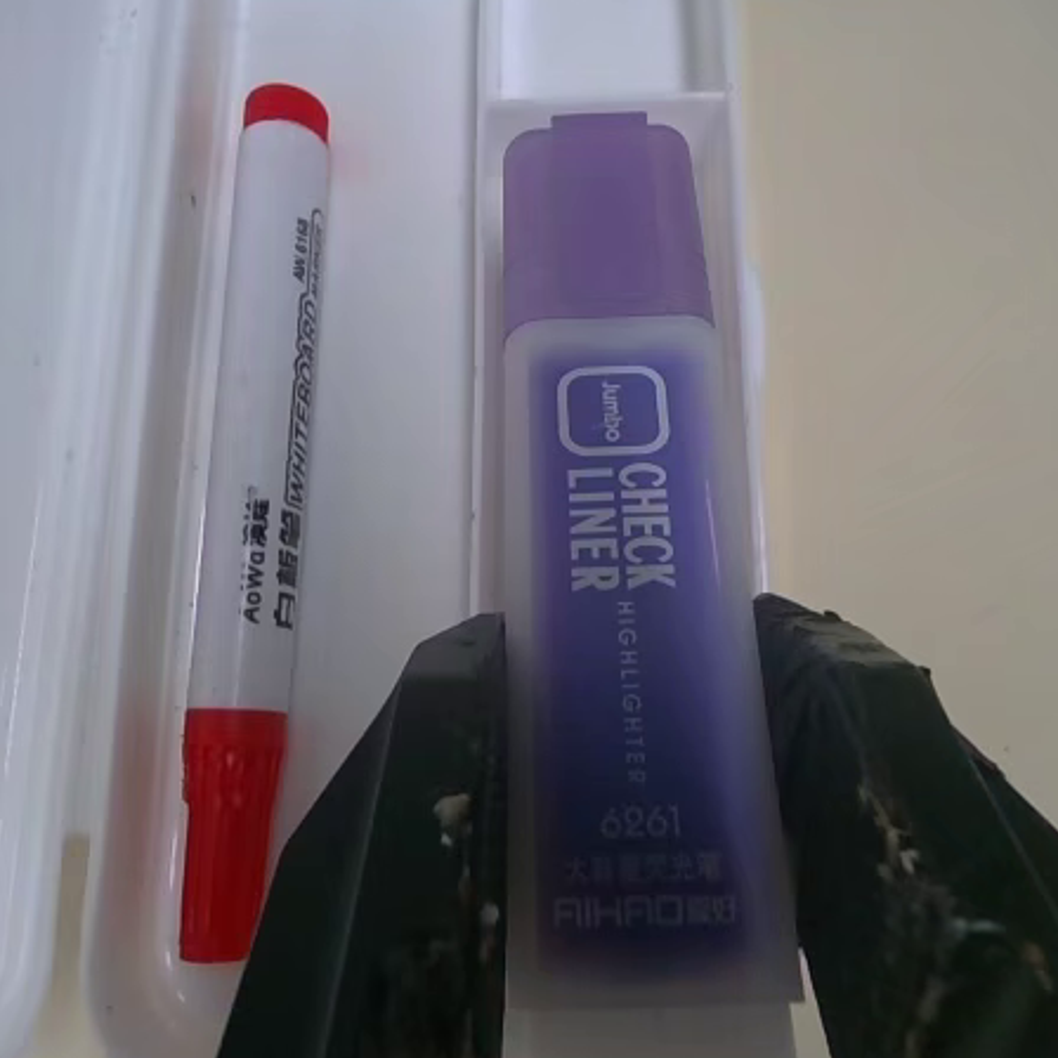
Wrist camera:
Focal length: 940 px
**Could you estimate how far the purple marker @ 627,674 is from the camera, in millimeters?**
about 83 mm

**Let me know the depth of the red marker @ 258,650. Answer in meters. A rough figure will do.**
about 0.14 m

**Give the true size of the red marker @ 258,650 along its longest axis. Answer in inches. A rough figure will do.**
about 5 in

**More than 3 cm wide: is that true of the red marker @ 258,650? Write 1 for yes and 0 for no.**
0

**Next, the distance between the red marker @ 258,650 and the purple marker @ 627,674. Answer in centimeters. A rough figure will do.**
about 7 cm

